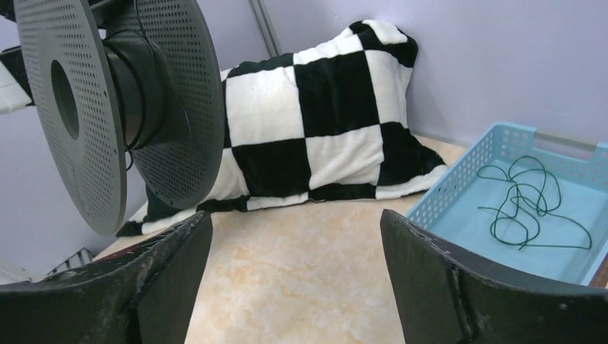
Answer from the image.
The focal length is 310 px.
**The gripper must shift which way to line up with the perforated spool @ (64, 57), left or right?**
Left.

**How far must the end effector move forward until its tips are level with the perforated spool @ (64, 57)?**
0.093 m.

